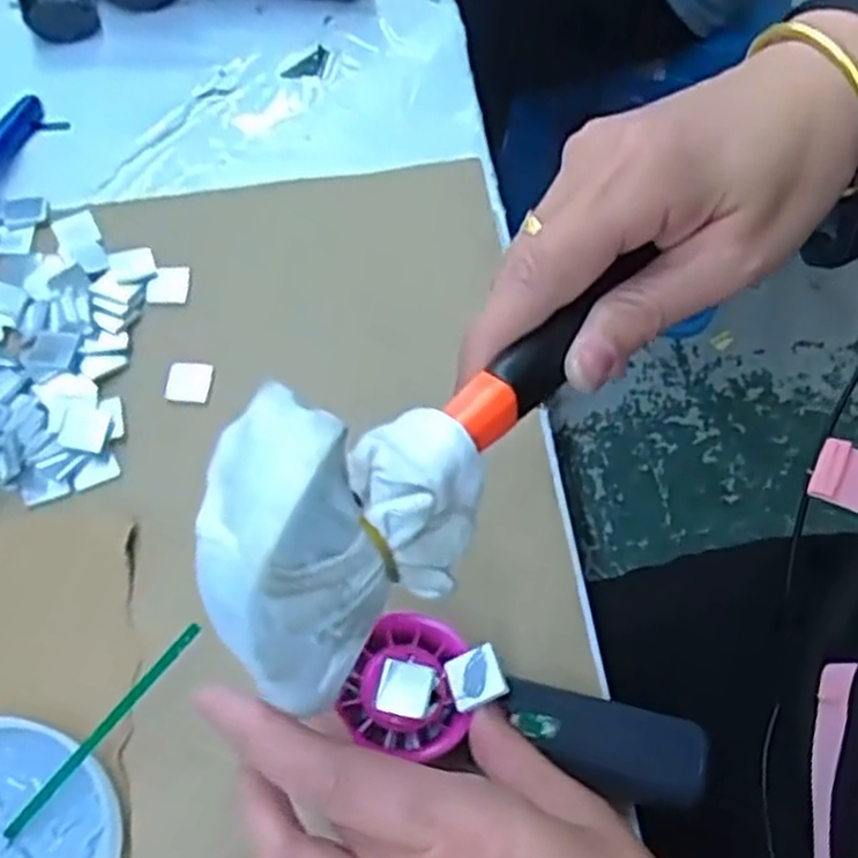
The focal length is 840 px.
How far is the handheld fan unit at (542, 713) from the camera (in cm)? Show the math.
Edge pixels: (356, 663), (698, 802)
Real span ≈ 14.5 cm
Apparent span = √((698 − 356)² + (802 − 663)²) = 369 px
Depth = focal length × real span ÷ apparent span = 840 × 14.5 ÷ 369 = 33.0 cm
